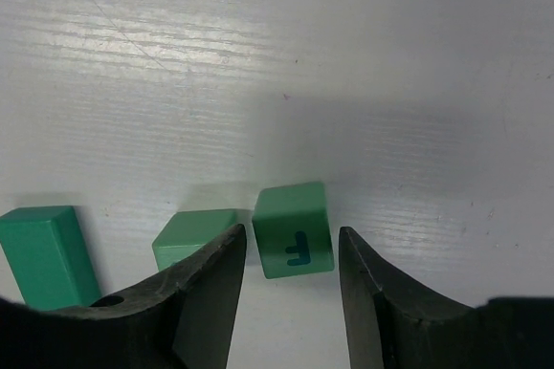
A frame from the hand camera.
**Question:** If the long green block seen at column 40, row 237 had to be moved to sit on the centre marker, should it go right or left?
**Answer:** right

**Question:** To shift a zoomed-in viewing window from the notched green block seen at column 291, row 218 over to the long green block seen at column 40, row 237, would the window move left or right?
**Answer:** left

